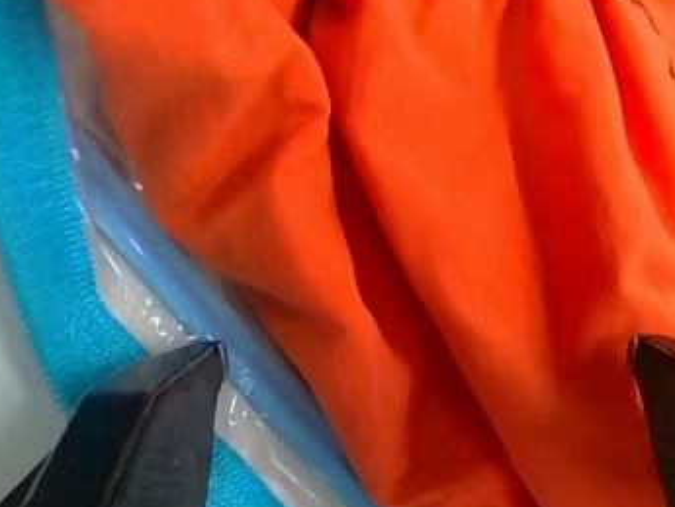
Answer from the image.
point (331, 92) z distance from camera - 10 centimeters
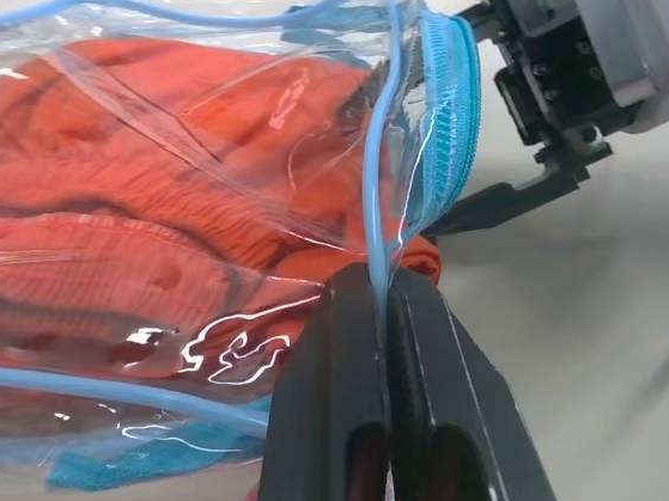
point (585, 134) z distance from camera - 17 centimeters
